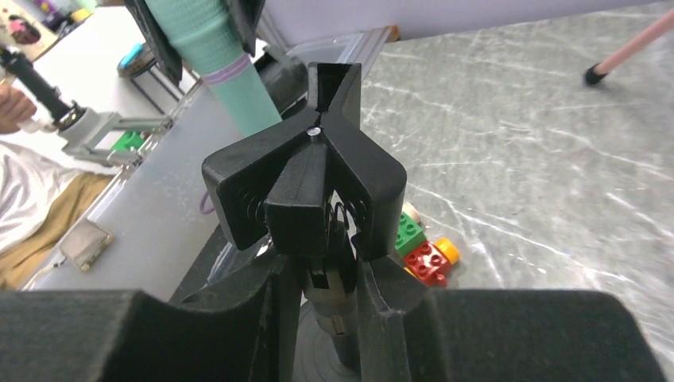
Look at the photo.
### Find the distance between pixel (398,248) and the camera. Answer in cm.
33.5 cm from the camera.

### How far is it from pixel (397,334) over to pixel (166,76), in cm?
Around 22.0 cm.

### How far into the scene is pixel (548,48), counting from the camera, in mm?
About 478 mm.

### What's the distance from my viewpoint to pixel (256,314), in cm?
It's 6.6 cm away.

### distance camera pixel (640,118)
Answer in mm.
That's 360 mm.

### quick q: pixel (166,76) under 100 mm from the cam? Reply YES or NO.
NO

